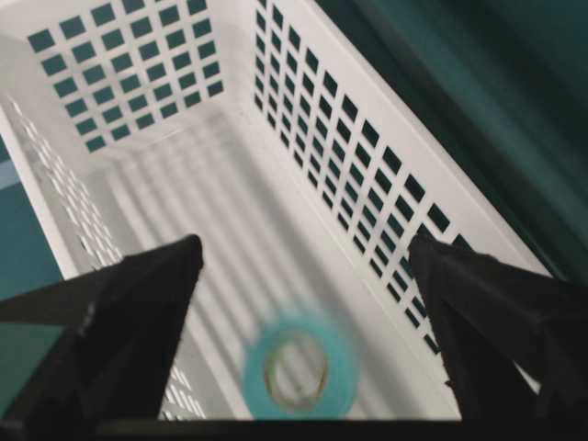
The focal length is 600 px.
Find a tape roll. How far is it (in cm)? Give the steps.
Location: (332, 401)
Opposite edges: (245, 367), (356, 367)
Span in pixels = 356 − 245 = 111 px
Real span ≈ 5.7 cm
Depth = focal length × real span ÷ span in pixels = 600 × 5.7 ÷ 111 = 30.8 cm
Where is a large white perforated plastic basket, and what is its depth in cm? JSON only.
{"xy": [230, 121], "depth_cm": 37.6}
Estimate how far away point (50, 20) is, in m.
0.271
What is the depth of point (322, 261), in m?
0.336
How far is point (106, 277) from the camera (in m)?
0.114
